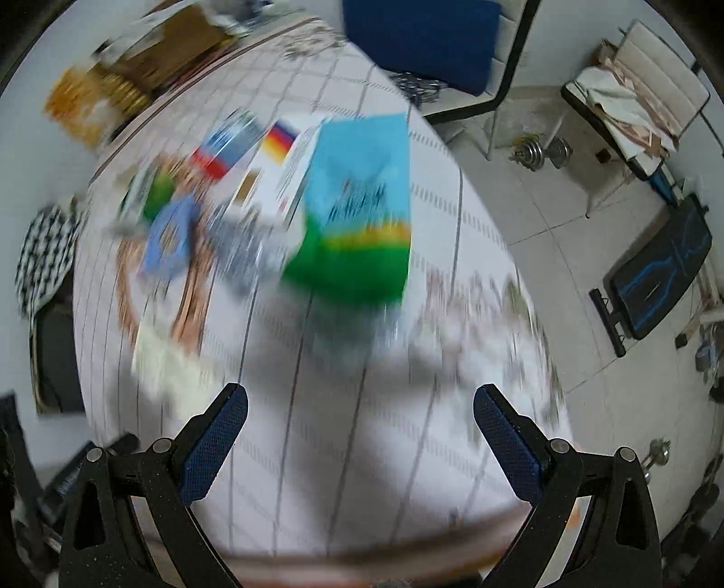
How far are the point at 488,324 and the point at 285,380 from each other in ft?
0.54

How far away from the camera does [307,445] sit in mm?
206

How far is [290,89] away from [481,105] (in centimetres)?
58.2

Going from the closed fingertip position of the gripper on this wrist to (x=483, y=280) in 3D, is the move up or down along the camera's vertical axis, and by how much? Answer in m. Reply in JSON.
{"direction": "up", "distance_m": 0.057}

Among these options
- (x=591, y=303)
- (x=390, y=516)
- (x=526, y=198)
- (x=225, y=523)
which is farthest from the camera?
(x=526, y=198)

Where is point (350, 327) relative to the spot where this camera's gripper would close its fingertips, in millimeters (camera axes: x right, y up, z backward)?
(-8, 21, -83)

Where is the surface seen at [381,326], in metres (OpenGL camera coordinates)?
(0.017, -0.014, -0.208)

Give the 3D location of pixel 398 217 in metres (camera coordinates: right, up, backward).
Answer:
(0.028, 0.062, -0.186)

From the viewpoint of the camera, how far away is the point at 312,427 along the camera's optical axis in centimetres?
20.8

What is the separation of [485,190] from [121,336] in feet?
3.73

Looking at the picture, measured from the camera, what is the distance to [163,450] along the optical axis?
2.38 inches

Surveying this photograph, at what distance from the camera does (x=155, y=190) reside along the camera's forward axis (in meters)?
0.26

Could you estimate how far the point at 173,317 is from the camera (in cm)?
25.2

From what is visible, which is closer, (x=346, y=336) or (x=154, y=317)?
(x=346, y=336)

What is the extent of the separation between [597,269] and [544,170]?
1.527 ft

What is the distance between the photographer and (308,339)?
0.22 metres

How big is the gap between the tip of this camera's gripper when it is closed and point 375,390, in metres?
0.08

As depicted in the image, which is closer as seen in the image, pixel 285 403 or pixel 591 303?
pixel 285 403

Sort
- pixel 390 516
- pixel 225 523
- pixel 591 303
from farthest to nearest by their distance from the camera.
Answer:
pixel 591 303, pixel 225 523, pixel 390 516

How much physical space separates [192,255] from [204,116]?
246mm

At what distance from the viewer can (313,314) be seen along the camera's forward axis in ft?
0.72

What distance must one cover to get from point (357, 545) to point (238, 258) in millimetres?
290

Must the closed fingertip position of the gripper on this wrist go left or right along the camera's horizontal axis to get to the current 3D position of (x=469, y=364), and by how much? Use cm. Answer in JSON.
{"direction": "right", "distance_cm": 8.1}

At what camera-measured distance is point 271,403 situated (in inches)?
8.55

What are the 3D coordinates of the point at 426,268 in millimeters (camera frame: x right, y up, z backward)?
(51, 30, -207)

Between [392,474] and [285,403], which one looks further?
[285,403]

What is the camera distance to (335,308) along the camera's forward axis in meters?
0.22
